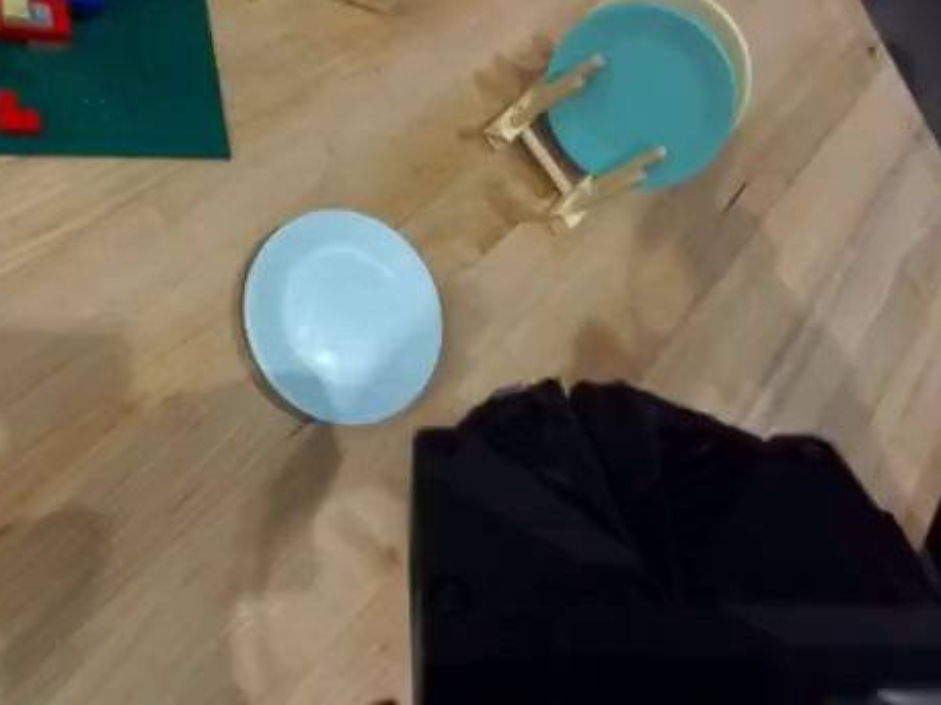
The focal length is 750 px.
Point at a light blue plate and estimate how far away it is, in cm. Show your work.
Location: (344, 305)
Edges: (343, 210), (343, 422)
Size in pixels = 422 - 210 = 212 px
Real size ≈ 11.3 cm
Depth = focal length · real size / size in pixels = 750 · 11.3 / 212 = 40.0 cm
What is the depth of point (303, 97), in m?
0.412
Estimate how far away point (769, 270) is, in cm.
59.8
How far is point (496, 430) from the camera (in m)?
0.167
